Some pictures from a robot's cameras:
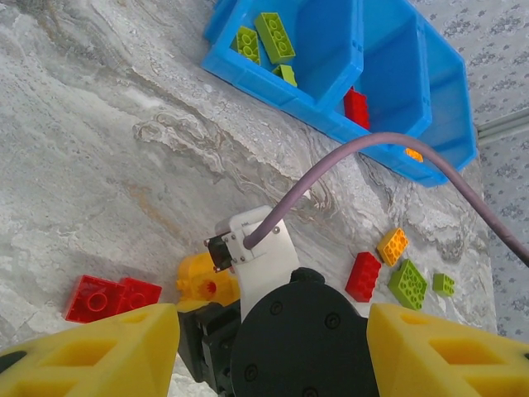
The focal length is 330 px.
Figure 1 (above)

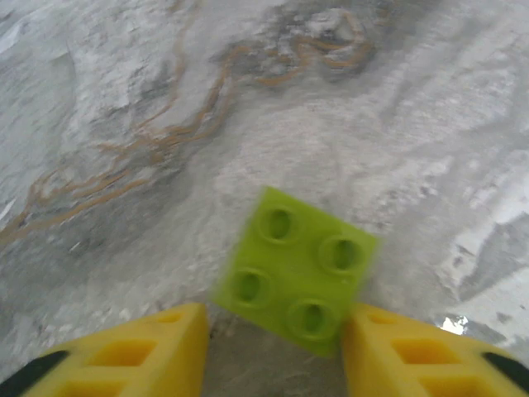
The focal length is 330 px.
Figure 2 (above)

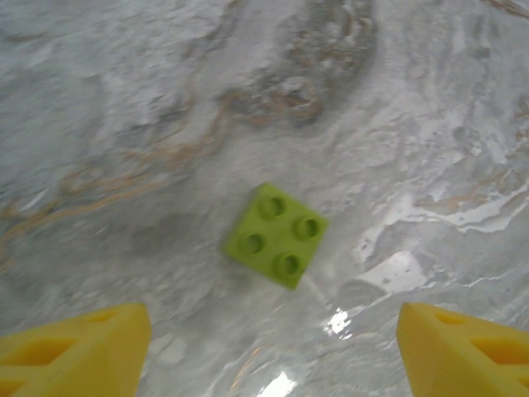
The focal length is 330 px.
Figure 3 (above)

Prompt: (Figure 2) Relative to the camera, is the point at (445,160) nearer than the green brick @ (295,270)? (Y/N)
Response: N

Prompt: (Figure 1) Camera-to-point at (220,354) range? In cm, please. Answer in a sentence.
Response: That's 21.0 cm.

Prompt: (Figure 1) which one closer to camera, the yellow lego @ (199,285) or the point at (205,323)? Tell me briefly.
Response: The point at (205,323).

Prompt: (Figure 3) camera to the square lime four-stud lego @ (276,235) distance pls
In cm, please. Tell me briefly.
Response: About 12.4 cm from the camera.

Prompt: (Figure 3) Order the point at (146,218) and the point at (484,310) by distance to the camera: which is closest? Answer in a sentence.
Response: The point at (146,218) is nearer the lens.

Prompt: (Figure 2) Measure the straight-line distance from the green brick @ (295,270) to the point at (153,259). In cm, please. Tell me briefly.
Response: Around 4.6 cm.

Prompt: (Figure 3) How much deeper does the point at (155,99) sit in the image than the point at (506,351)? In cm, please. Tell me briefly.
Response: Approximately 6.9 cm.

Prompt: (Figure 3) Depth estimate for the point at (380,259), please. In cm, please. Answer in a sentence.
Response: That's 15.7 cm.

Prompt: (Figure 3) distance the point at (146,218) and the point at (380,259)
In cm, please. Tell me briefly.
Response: Straight line: 10.9 cm.

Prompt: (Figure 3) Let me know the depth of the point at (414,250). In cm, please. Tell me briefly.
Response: About 16.3 cm.

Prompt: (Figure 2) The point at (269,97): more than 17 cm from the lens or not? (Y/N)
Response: N

